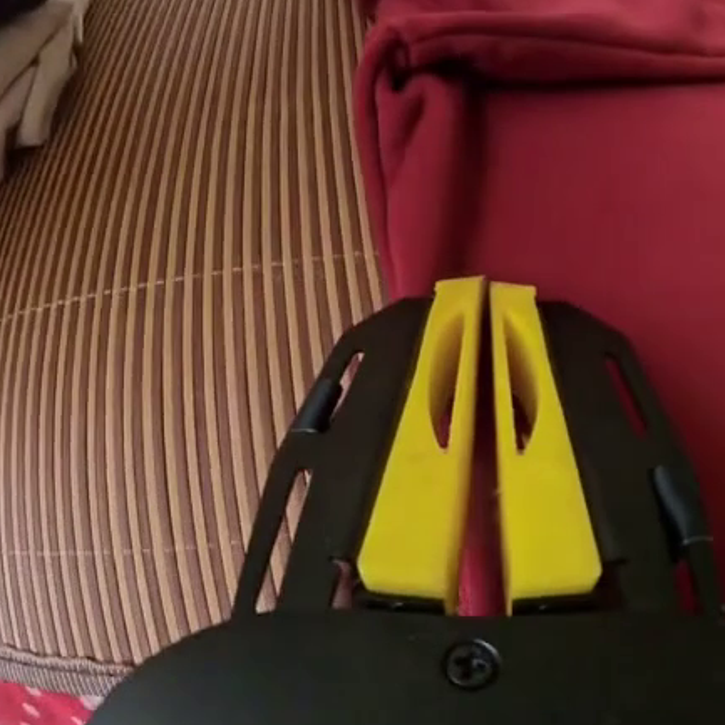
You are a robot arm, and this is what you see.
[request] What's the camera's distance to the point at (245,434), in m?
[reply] 0.171
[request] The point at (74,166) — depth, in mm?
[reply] 221
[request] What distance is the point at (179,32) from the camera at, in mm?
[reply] 248
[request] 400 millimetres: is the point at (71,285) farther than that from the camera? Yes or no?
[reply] no
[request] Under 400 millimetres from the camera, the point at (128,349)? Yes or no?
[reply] yes
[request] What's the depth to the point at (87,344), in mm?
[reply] 188
